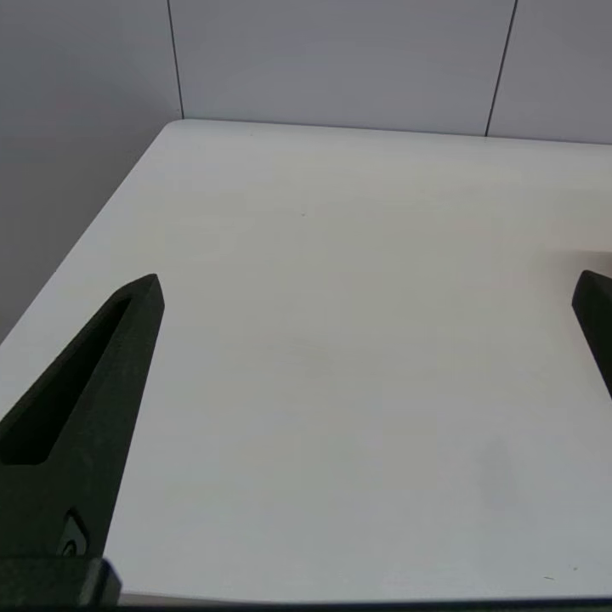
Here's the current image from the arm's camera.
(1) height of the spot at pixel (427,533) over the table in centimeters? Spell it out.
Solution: Zero centimetres
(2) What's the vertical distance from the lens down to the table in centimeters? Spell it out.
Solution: Twenty-eight centimetres
